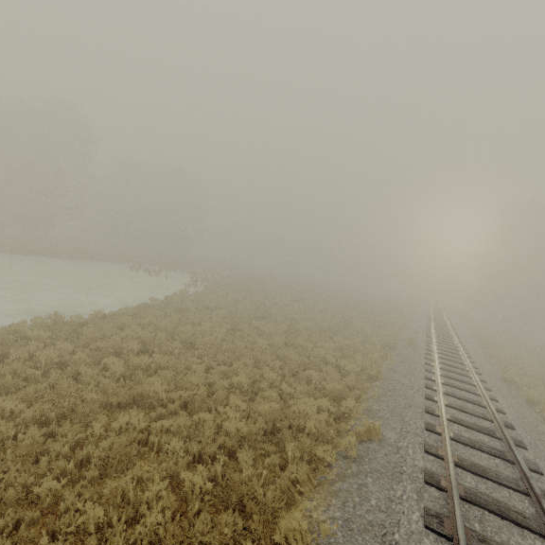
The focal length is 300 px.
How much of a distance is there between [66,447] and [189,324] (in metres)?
9.10

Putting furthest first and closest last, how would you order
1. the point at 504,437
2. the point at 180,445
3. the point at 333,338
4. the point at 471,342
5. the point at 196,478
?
the point at 471,342
the point at 333,338
the point at 504,437
the point at 180,445
the point at 196,478

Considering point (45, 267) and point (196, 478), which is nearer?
point (196, 478)

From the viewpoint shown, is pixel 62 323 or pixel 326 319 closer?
pixel 62 323

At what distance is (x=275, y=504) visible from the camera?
5.22 metres

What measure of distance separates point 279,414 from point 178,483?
327 cm

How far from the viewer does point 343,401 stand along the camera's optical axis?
915cm

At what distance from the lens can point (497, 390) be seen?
516 inches

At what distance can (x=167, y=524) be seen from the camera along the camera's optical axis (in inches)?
166

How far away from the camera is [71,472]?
5259 millimetres

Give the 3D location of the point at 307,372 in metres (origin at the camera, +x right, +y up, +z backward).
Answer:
(1.30, -3.76, -11.43)

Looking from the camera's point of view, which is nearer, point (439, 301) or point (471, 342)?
point (471, 342)

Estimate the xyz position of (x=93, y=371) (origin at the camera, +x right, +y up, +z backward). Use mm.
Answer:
(-5142, -2841, -8656)

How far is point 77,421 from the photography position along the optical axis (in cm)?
638

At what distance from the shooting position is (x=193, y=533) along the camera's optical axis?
435 centimetres

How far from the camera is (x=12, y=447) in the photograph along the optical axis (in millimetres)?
5592

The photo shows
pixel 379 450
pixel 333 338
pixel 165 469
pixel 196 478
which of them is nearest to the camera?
pixel 196 478

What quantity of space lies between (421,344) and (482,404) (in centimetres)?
882
